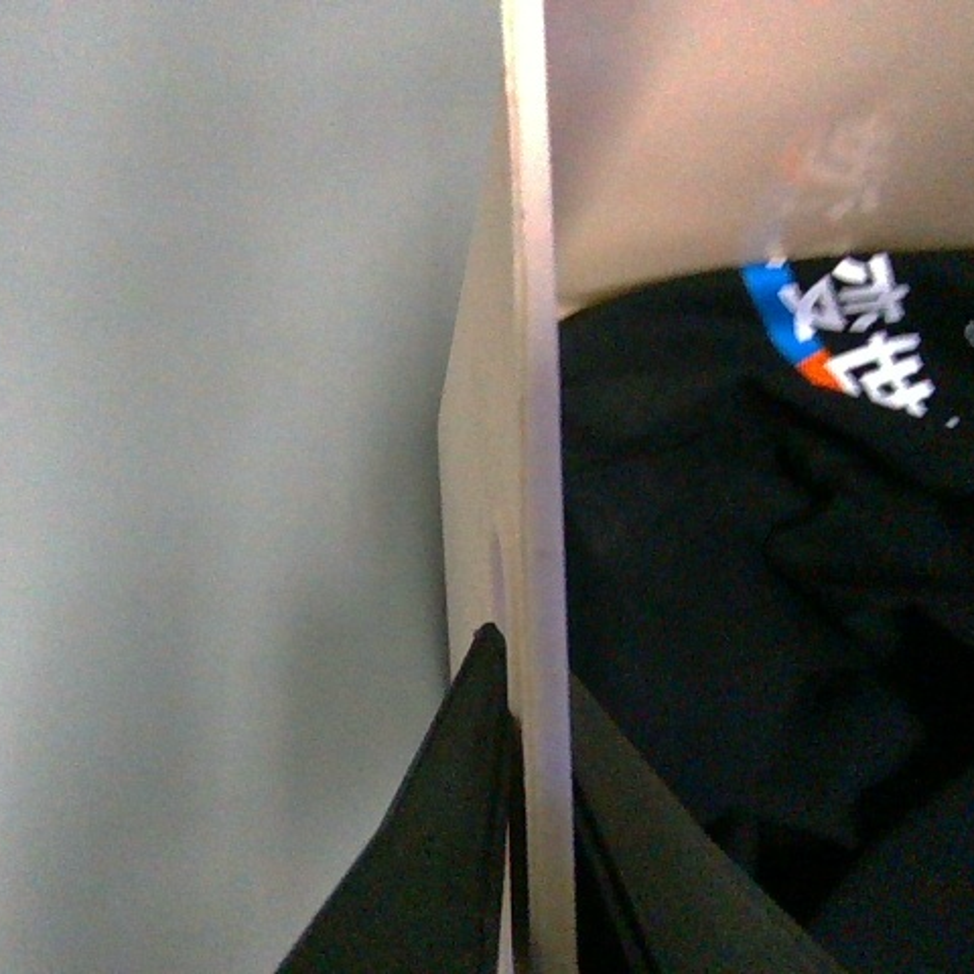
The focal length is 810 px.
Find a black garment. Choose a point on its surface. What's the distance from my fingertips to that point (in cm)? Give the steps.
Where the fingertips would meet: at (503, 646), depth: about 10.2 cm
Black garment: at (820, 577), depth: about 26.0 cm
Forward = object depth - fingertip depth = 26.0 - 10.2 = 15.8 cm
Right of the fingertips: about 11.9 cm
Down from the fingertips: about 0.7 cm
Straight-line distance = sqrt(forward^2 + right^2 + down^2) = sqrt(15.8^2 + 11.9^2 + 0.7^2) = 19.8 cm
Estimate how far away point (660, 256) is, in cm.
26.2
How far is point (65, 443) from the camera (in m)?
0.332
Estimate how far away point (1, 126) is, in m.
0.369
